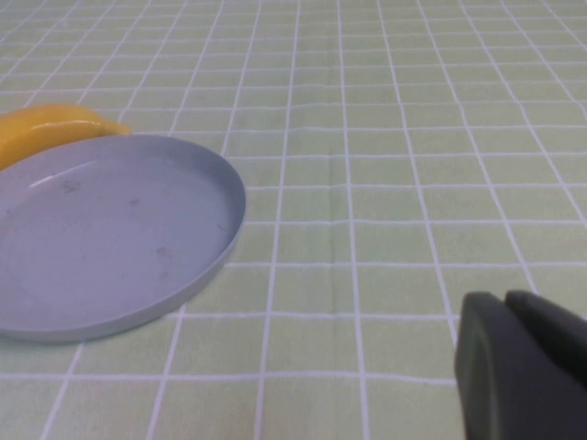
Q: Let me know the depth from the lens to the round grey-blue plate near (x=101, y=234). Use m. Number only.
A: 0.359
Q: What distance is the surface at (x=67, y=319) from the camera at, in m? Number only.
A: 0.303
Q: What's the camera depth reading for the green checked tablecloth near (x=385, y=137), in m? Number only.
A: 0.451
